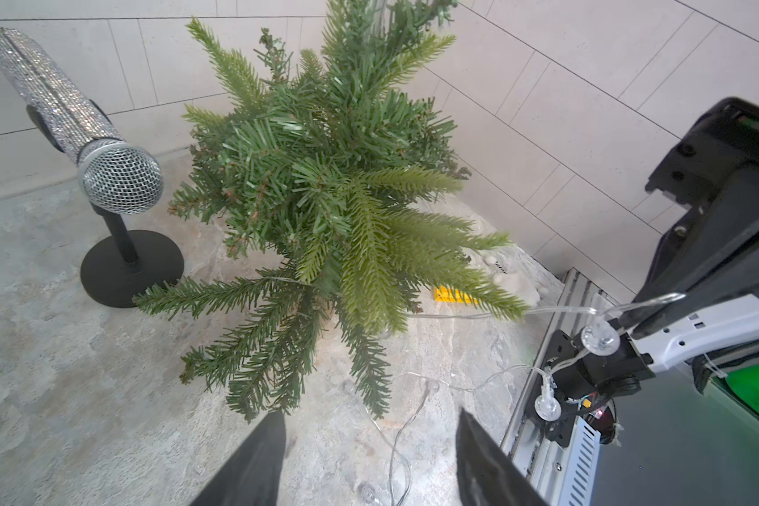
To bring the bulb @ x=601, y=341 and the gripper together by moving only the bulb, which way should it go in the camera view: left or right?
Left
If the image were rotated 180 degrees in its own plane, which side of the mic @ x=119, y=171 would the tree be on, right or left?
Left
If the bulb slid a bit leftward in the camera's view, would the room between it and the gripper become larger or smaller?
Smaller
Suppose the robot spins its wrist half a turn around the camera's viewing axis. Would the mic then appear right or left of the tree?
Right
